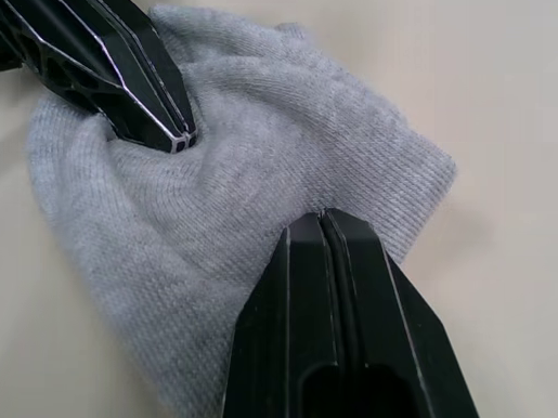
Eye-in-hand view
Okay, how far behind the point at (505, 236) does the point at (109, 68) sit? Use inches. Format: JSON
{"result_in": 0.9}
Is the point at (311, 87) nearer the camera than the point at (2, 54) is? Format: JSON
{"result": true}
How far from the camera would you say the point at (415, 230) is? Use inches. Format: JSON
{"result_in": 3.7}
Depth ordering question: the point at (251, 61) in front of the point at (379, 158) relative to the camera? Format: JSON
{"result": false}
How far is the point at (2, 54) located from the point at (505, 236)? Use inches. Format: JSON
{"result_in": 6.6}
